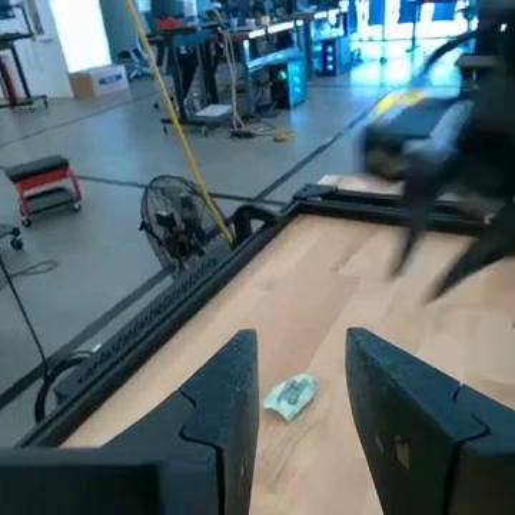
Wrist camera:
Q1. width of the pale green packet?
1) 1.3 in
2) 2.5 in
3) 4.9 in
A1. 1

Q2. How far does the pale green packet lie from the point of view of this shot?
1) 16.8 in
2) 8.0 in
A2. 1

